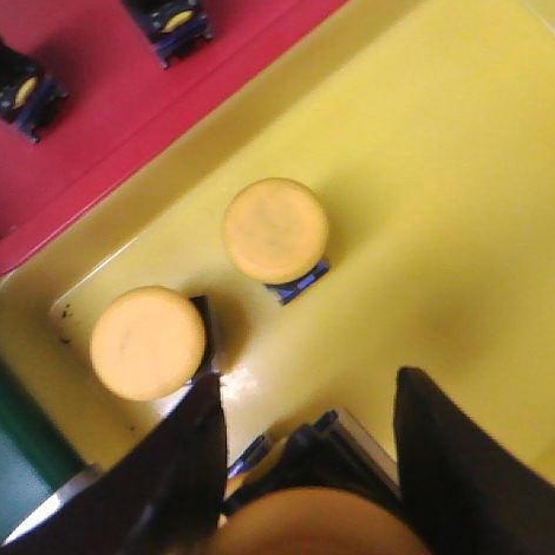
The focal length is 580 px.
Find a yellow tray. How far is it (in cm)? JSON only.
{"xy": [488, 138], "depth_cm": 28.6}
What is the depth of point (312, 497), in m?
0.09
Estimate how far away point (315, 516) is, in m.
0.09
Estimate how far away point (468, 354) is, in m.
0.27
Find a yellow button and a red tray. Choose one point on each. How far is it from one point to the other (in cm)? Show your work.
Yellow button: pixel (149, 335), depth ~ 19.8 cm
Red tray: pixel (7, 194), depth ~ 28.2 cm
Offset in the image plane ~ 10.7 cm
Depth offset = 28.2 - 19.8 = 8.4 cm
Distance = sqrt(offset in the image plane**2 + depth offset**2) = sqrt(10.7**2 + 8.4**2) = 13.6 cm
